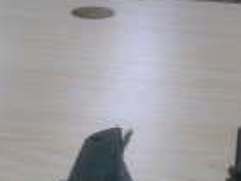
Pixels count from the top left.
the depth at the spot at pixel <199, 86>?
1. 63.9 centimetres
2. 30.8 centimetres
2
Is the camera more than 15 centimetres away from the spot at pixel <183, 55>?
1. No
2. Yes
2
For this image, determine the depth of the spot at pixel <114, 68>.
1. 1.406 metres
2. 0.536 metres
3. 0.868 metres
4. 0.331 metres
4
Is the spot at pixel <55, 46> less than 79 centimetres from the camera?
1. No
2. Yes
2
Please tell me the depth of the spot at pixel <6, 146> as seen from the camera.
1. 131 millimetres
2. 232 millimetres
2
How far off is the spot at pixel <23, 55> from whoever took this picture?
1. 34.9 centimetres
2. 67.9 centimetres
1
